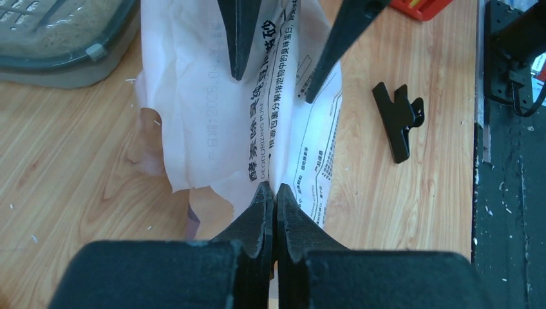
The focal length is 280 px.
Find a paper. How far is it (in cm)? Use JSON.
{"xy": [247, 136], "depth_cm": 18.1}
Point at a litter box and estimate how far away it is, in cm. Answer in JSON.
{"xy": [67, 38], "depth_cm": 21.2}
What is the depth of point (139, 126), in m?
0.26
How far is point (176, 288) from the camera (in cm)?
3.0
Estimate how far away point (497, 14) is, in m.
0.45
